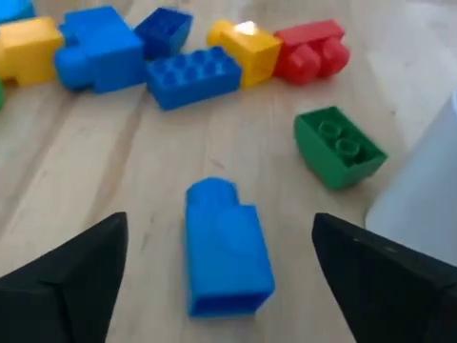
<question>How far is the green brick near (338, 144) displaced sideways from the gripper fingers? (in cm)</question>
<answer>7.4cm to the right</answer>
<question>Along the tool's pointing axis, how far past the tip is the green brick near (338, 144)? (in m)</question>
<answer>0.080m</answer>
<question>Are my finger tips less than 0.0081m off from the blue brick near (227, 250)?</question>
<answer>no</answer>
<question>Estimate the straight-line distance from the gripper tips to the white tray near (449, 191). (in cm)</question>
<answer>8.6cm</answer>
